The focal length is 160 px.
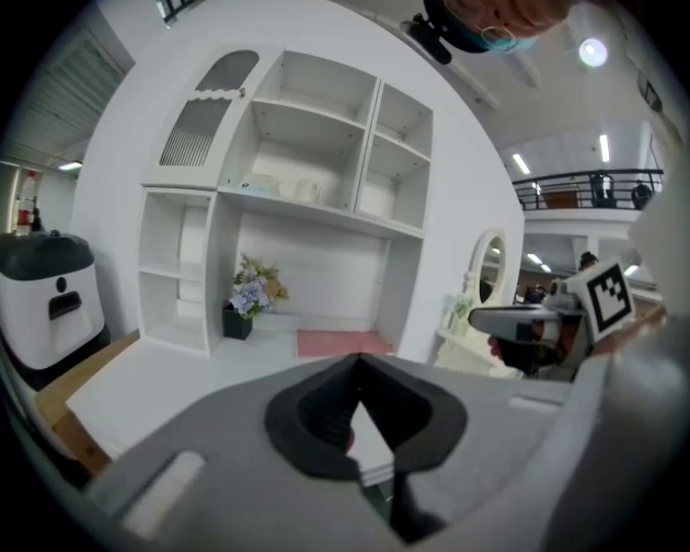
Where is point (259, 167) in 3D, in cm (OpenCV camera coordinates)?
(-35.4, -44.2, 55.8)

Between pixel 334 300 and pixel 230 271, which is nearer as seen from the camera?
pixel 230 271

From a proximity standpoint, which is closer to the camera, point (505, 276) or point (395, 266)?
point (395, 266)

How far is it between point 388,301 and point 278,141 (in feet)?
2.830

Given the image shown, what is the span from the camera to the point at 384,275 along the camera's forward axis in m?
0.809

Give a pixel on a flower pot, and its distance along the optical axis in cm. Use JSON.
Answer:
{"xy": [251, 296], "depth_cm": 49.2}

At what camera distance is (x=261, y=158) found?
55.2 centimetres

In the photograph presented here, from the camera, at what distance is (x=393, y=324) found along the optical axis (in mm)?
698

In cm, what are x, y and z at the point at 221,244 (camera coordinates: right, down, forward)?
(-40.8, -10.1, 47.2)

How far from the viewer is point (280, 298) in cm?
66.6

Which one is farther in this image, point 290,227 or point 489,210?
point 489,210

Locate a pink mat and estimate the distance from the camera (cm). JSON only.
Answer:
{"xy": [330, 344], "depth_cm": 66.3}

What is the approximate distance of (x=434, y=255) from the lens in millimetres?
882

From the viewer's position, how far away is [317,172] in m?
0.634

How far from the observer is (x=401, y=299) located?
26.38 inches

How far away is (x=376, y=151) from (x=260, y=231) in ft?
1.857

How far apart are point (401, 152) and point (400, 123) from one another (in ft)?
1.072

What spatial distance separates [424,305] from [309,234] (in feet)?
2.496

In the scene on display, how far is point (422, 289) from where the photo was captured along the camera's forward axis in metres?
0.898
